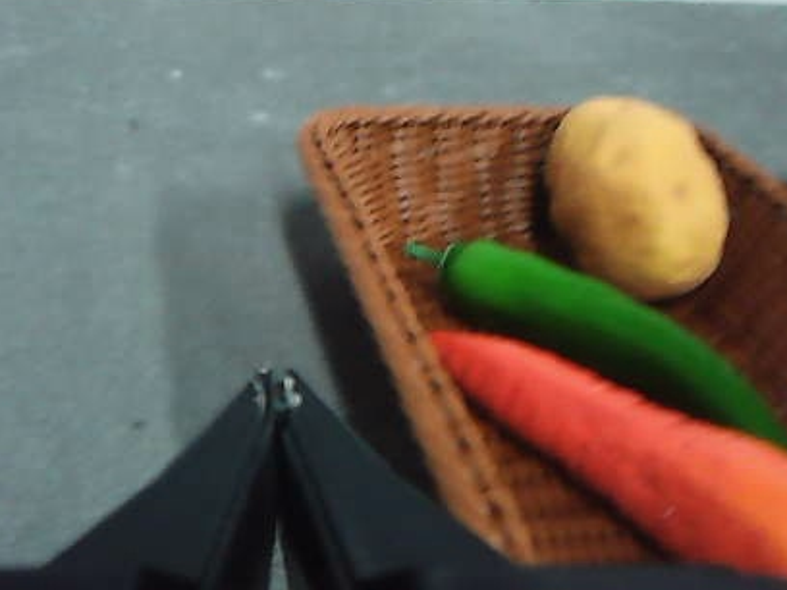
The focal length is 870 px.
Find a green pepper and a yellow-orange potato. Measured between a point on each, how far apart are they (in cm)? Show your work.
Green pepper: pixel (593, 330), depth ≈ 31.1 cm
Yellow-orange potato: pixel (637, 197), depth ≈ 34.3 cm
Offset across the image ≈ 5.6 cm
Depth offset = 34.3 - 31.1 = 3.2 cm
Total distance = √(offset across the image² + depth offset²) = √(5.6² + 3.2²) = 6.4 cm
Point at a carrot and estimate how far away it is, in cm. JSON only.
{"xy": [649, 461], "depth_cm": 24.9}
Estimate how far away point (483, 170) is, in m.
0.407
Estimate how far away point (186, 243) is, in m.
0.404
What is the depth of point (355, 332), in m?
0.359
